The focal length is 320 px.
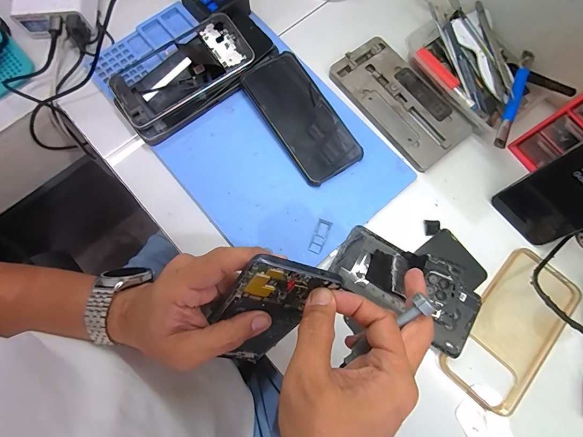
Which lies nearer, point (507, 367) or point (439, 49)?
point (507, 367)

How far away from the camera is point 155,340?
0.236m

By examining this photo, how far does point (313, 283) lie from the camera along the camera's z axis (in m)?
0.233

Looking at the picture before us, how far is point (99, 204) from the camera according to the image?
117.0 centimetres

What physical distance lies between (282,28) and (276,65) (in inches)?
3.57

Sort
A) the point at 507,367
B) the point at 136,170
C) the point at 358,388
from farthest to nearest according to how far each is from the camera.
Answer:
the point at 136,170 > the point at 507,367 > the point at 358,388

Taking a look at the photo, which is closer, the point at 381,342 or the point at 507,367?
the point at 381,342

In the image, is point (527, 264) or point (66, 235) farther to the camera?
point (66, 235)

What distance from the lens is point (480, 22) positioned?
1.326 feet

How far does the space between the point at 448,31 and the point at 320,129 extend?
21.8 cm

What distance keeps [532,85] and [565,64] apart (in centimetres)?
3.5

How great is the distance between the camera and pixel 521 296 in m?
0.357

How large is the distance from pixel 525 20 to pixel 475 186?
20.4 centimetres

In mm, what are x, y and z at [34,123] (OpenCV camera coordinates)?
(-319, -118, 395)

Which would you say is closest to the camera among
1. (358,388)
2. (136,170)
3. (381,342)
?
(358,388)

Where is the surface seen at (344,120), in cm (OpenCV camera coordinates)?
(6.6, -12.2, 39.6)

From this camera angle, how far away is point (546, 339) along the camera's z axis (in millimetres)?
342

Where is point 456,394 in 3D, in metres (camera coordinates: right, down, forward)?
(0.172, 0.184, 0.332)

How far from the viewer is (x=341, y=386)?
7.67 inches

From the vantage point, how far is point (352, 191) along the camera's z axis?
376 millimetres

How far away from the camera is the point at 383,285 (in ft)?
1.125

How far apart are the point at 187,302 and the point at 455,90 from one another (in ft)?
1.272

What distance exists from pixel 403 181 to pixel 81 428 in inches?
14.64
